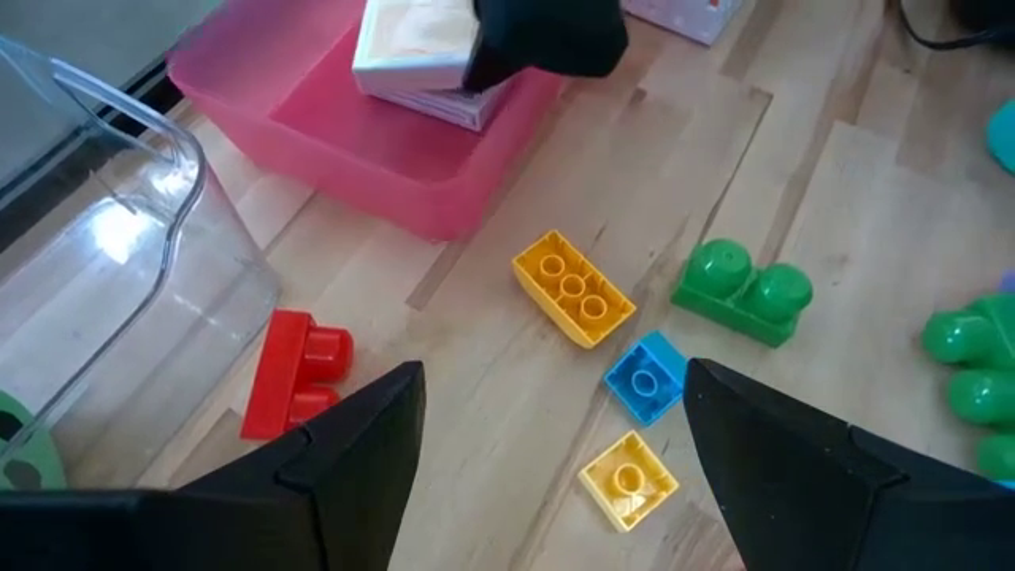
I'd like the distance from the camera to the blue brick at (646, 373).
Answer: 24.8 cm
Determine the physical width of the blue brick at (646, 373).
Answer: 3.7 cm
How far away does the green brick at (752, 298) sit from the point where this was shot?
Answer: 26.4 cm
